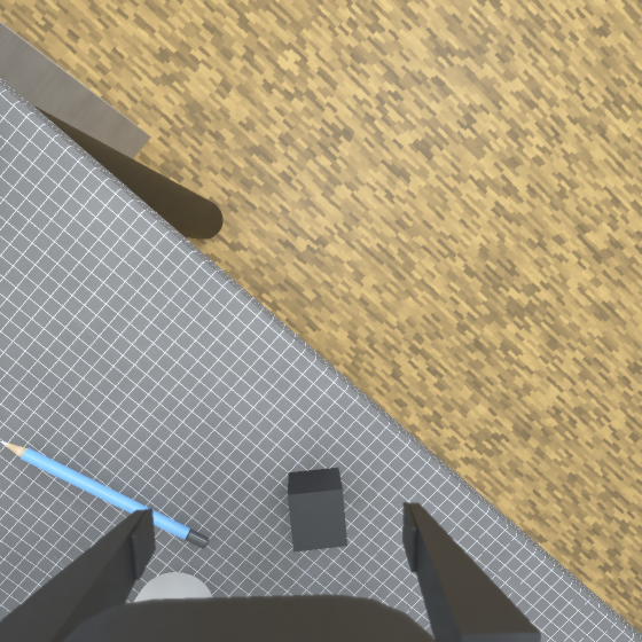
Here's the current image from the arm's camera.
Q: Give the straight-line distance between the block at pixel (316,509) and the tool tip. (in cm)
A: That's about 15.2 cm.
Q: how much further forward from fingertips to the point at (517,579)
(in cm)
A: That'd be 16.8 cm.
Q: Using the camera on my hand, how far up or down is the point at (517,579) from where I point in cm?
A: Shift 14.3 cm down to line up.
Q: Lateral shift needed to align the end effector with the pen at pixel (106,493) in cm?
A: I'd say 12.2 cm left.
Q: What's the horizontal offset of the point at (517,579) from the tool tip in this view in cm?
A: Close to 15.2 cm right.
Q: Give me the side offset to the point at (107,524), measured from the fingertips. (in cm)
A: Estimate: 12.6 cm left.
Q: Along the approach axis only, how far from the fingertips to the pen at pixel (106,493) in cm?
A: Estimated 15.3 cm.
